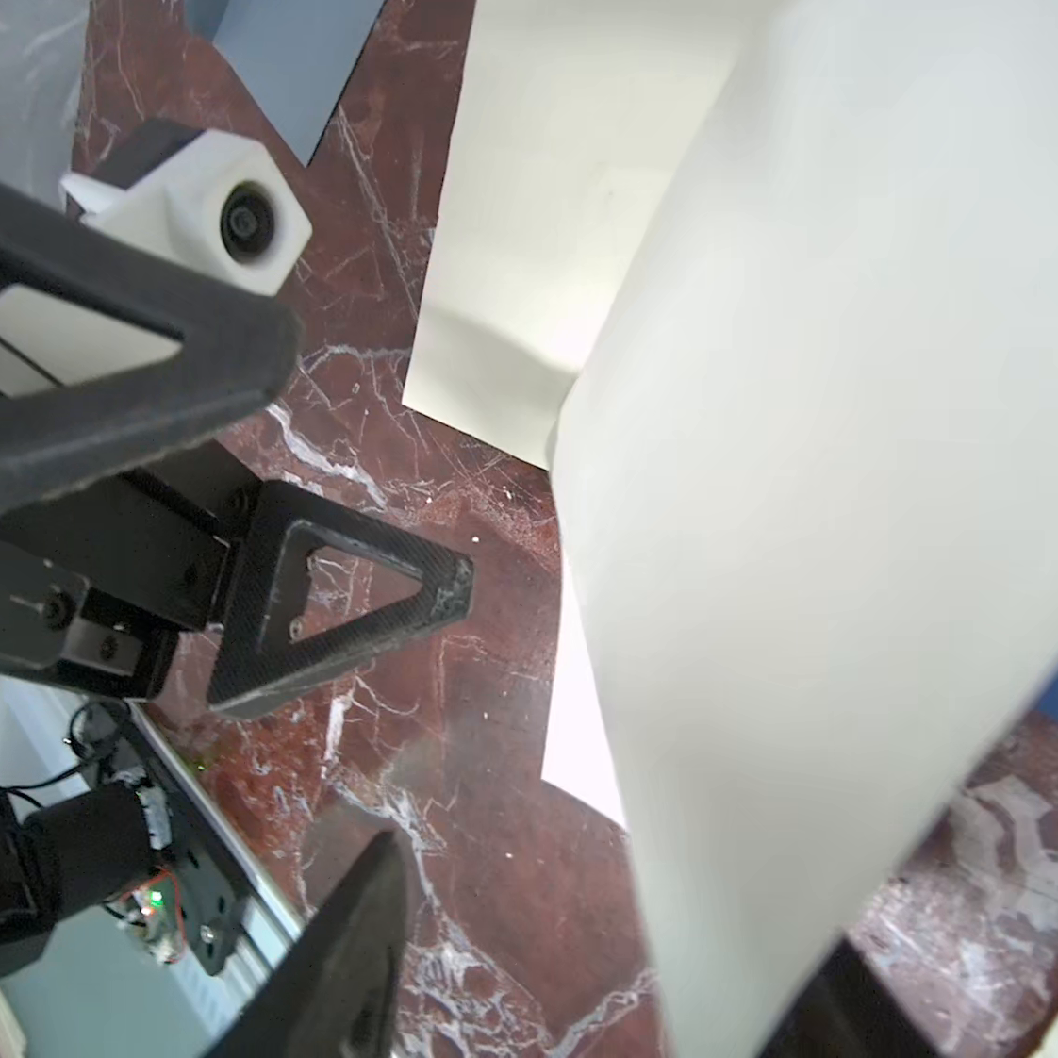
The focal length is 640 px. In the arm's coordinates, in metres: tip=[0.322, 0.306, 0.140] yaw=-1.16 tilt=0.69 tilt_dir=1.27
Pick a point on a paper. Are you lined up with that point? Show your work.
Paper: pixel (615, 18)
Going straight down, the gripper lands at: (787, 652)
Offset right in the image ≈ -0.061 m
Offset up in the image ≈ 0.204 m
Image right, in the arm's axes = (cos(yaw), sin(yaw)) = (cos(-1.16), sin(-1.16)) = (0.399, -0.917)
Image up, in the arm's axes = (-sin(yaw), cos(yaw)) = (0.917, 0.399)
Move = offset right * image right + offset up * image up = -0.061 * (0.399, -0.917) + 0.204 * (0.917, 0.399) = (0.163, 0.137) m
Target = tip + move = (0.322, 0.306) + (0.163, 0.137) = (0.485, 0.443) m
Length of the move = sqrt(0.163^2 + 0.137^2) = 0.213 m
Lined up (within 0.02 m)? 0.213 >= 0.02, so no
